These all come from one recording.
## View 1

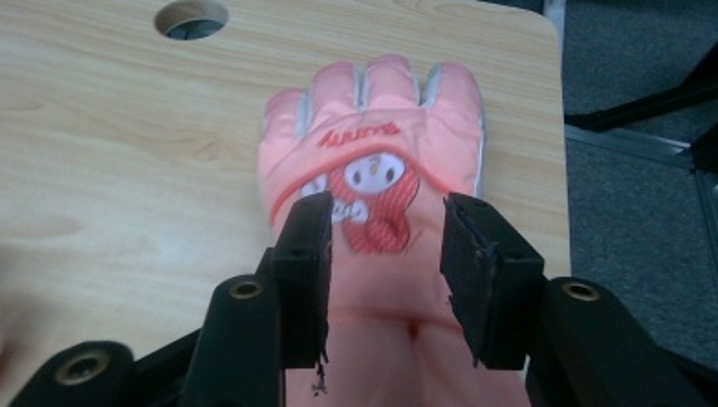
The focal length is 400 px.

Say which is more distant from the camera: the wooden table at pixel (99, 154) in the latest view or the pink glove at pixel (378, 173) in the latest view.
wooden table
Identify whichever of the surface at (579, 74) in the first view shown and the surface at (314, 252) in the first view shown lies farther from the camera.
surface at (579, 74) in the first view shown
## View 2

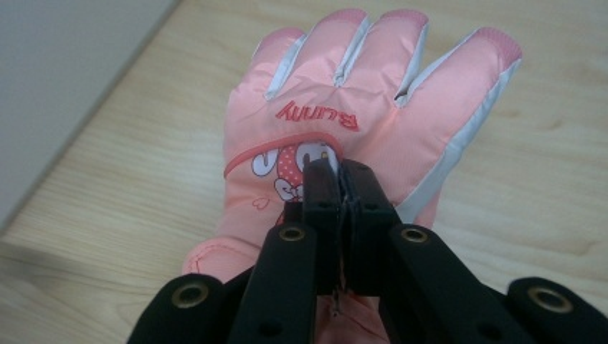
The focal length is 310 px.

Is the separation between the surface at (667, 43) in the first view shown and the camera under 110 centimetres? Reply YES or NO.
NO.
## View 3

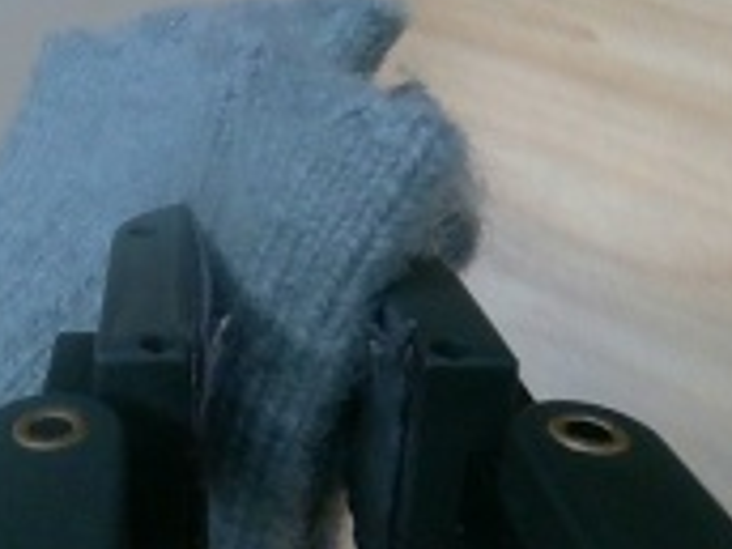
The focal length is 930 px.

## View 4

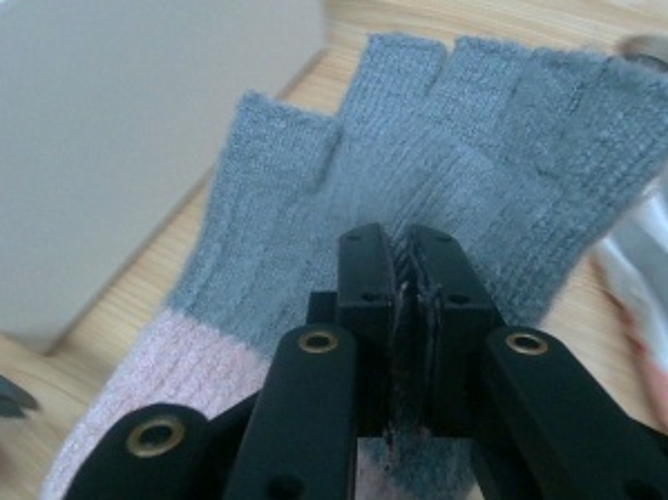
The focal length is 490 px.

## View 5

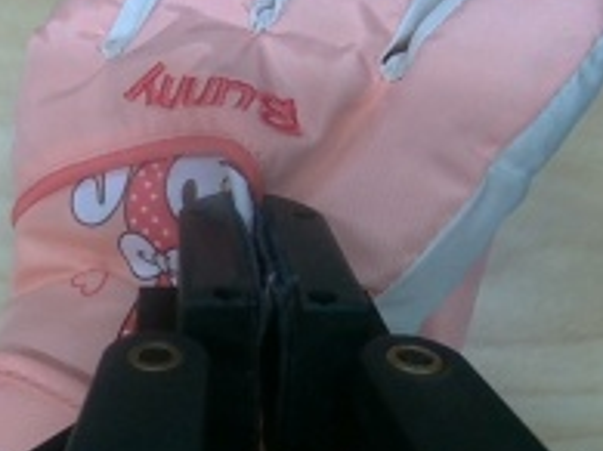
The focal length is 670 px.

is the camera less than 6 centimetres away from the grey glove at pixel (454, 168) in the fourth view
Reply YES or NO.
NO.
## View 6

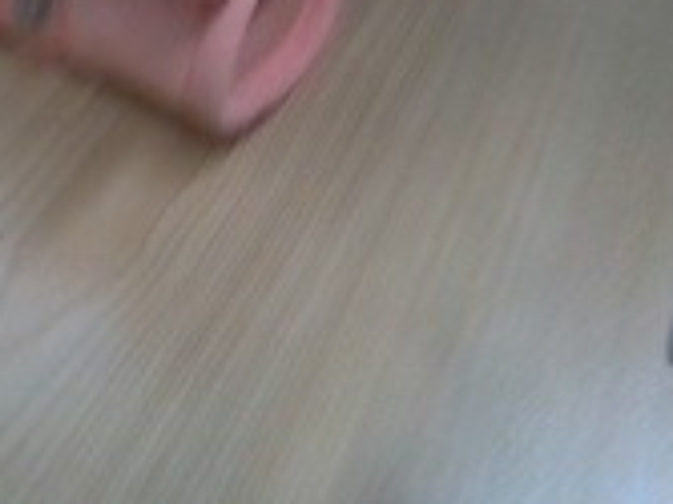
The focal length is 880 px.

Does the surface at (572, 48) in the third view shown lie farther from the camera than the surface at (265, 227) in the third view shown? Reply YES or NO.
YES.
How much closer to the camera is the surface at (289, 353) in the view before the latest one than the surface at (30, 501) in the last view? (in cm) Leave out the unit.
6.2
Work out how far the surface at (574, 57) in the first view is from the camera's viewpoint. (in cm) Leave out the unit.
126.1
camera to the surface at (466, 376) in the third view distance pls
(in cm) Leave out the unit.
7.8
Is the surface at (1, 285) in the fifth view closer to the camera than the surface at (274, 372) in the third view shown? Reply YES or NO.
NO.
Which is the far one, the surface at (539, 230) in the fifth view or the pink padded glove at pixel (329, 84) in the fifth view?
surface at (539, 230) in the fifth view
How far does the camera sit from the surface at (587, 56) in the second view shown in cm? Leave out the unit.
28.6
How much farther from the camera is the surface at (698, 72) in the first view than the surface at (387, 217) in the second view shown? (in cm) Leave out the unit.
88.0
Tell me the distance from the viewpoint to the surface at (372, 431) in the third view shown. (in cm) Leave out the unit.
8.7
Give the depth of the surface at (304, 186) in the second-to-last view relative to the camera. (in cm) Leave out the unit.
12.7
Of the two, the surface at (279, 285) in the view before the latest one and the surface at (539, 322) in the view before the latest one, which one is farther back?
surface at (539, 322) in the view before the latest one
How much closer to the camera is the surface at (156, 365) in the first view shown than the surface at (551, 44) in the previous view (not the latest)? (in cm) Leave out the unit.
6.3
